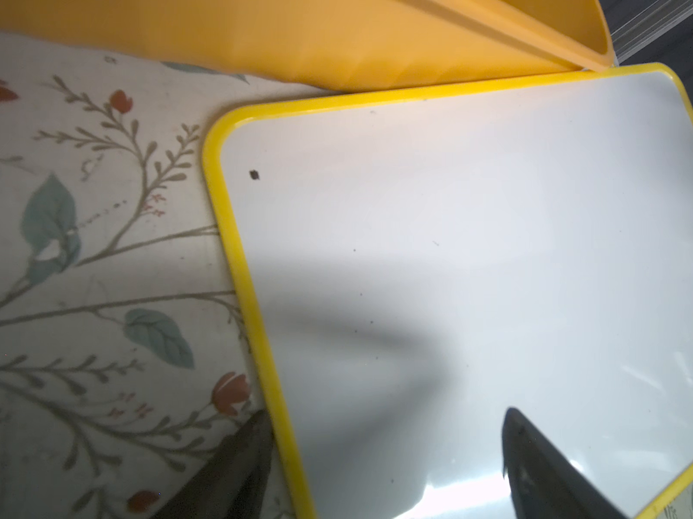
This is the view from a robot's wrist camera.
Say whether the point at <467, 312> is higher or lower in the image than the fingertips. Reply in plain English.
The point at <467, 312> is higher in the image.

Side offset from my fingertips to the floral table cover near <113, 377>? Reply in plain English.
For the floral table cover near <113, 377>: 76 millimeters to the left.

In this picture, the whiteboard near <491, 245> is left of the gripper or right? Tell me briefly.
Hmm, right.

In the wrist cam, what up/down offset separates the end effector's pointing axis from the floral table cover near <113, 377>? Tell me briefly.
About 24 millimeters up.

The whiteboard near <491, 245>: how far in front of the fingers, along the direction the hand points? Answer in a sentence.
It's 57 millimeters.

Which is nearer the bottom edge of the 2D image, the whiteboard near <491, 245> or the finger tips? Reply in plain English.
The finger tips are nearer the bottom of the 2D image than the whiteboard near <491, 245>.

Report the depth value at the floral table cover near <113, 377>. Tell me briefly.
Somewhere near 81 millimeters.

